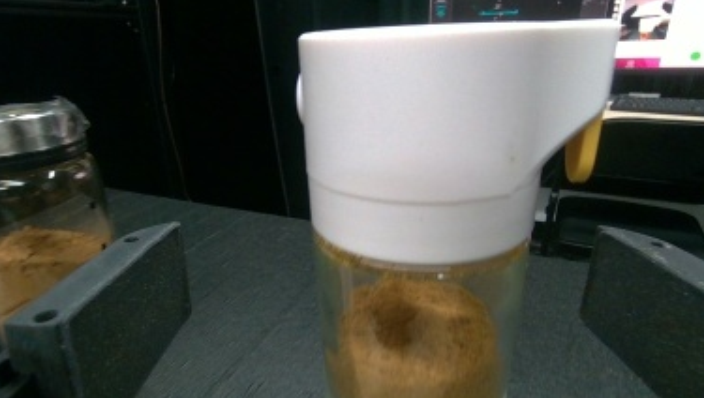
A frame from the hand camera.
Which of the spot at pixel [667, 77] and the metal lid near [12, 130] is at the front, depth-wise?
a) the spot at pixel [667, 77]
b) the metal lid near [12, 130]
b) the metal lid near [12, 130]
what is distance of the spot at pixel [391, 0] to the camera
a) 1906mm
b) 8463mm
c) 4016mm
a) 1906mm
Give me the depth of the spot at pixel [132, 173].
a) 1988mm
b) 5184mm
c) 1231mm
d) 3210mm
c) 1231mm
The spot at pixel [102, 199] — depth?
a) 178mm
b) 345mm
a) 178mm
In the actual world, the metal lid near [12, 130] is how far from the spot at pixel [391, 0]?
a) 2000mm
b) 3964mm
a) 2000mm
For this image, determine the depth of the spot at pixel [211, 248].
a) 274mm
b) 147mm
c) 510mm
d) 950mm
a) 274mm
